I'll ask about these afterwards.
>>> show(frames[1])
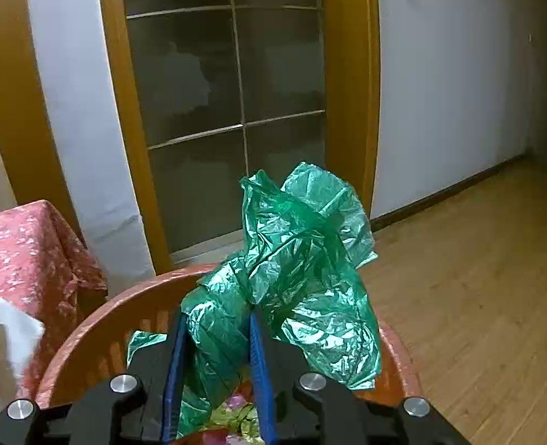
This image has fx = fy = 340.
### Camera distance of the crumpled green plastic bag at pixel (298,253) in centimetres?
13.6

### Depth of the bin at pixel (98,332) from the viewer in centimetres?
23.5

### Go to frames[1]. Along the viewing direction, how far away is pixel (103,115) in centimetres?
77.6

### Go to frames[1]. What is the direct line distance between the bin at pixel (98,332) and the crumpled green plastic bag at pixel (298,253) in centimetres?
19.2

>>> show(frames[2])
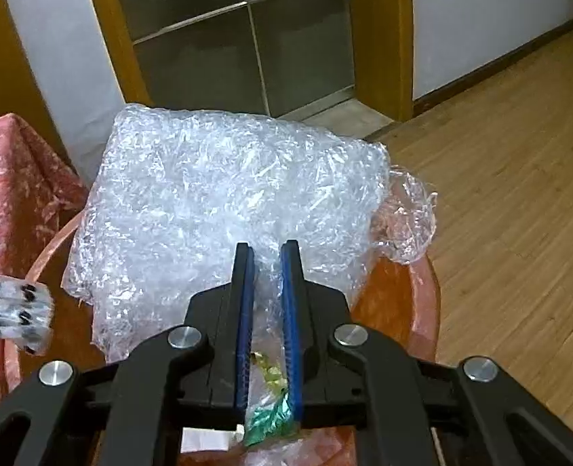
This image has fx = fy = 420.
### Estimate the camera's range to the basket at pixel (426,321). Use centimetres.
20.9

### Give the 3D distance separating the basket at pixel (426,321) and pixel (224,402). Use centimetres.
16.1

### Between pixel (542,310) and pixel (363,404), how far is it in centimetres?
107.1

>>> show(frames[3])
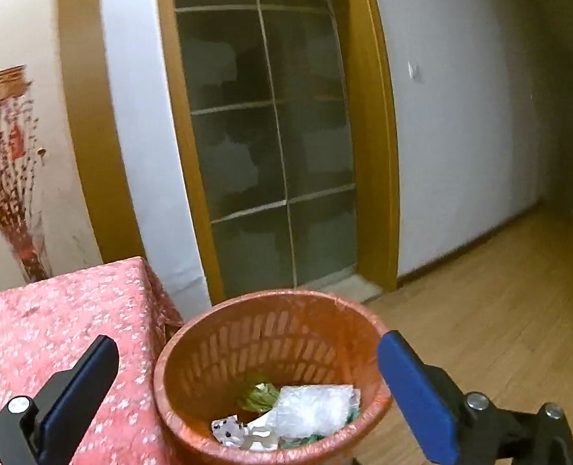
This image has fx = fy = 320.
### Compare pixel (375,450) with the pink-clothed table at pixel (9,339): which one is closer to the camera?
pink-clothed table at pixel (9,339)

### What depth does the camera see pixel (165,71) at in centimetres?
87.0

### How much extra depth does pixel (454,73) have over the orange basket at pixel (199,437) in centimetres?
127.6

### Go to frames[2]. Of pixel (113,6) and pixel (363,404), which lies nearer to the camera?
pixel (363,404)

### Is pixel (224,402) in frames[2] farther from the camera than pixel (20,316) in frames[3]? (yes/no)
no

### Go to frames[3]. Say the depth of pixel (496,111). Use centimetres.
179.5

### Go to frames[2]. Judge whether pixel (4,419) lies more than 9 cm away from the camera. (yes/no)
no

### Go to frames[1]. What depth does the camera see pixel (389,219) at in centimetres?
168.7

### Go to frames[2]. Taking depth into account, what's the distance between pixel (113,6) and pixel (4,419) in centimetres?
91.8

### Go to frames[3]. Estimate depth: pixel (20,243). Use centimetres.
54.0

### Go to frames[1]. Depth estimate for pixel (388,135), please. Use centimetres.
141.5

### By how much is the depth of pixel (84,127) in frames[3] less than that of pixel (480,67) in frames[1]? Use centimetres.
83.7

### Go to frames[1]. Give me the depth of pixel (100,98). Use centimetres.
75.4

